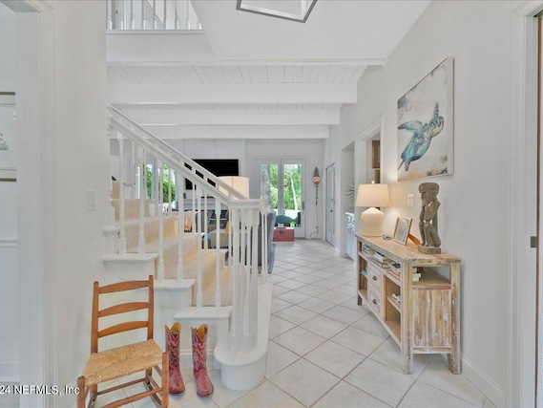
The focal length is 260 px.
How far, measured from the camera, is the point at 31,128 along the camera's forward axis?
1.39 metres

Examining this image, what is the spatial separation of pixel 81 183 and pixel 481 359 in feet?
9.07

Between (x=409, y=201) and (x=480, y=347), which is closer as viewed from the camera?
(x=480, y=347)

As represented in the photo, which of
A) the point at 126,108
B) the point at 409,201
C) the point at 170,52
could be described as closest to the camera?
the point at 409,201

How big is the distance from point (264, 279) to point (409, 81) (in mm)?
2557

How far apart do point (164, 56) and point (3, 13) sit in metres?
1.46

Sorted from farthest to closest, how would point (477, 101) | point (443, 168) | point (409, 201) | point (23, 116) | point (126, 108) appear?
1. point (126, 108)
2. point (409, 201)
3. point (443, 168)
4. point (477, 101)
5. point (23, 116)

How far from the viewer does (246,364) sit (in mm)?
1656

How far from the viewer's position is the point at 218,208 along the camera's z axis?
2007 mm

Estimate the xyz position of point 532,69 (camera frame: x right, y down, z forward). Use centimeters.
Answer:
(139, -71, 134)

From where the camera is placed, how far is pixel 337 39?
252 centimetres

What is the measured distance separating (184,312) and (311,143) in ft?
21.2

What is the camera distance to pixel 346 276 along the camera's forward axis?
3.98 m

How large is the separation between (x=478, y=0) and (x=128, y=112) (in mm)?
5720

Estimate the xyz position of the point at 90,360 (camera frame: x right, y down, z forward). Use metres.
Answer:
(-0.93, 0.81, 1.39)

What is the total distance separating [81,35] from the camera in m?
1.72

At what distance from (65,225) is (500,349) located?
8.55 ft

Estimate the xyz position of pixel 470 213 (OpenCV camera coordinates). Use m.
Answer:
(1.34, 0.06, 1.71)

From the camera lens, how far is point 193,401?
1.58 meters

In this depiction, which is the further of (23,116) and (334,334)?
(334,334)

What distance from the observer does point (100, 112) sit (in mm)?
1935

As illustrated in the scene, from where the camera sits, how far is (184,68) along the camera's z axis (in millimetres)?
3611

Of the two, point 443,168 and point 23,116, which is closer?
point 23,116
